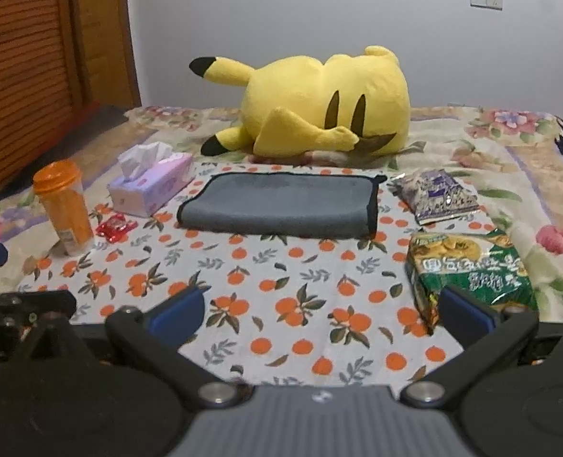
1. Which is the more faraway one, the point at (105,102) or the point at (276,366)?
That would be the point at (105,102).
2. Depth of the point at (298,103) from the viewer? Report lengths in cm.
The camera is 72.5 centimetres from the point at (298,103).
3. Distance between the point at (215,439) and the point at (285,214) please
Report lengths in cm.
They're about 47.7 centimetres apart.
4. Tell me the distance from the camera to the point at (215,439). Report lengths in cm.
Its depth is about 4.7 centimetres.
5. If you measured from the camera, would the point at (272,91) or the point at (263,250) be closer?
The nearer one is the point at (263,250).
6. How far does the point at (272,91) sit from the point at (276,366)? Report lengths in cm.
It's about 59.0 centimetres.
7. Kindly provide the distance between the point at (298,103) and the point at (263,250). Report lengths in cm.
Looks like 38.2 centimetres.
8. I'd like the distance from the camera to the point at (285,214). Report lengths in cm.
It's about 52.1 centimetres away.
